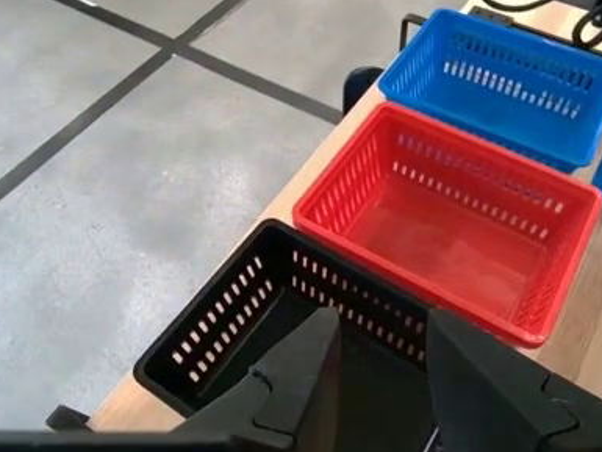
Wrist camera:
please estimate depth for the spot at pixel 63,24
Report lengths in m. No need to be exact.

2.32 m

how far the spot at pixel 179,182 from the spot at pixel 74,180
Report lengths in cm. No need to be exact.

36 cm

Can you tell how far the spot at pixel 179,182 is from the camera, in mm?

1744 mm

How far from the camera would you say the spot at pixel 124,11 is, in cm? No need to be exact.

235 cm

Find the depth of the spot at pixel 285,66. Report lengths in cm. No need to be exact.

207 cm

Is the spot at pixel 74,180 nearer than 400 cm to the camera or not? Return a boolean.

true

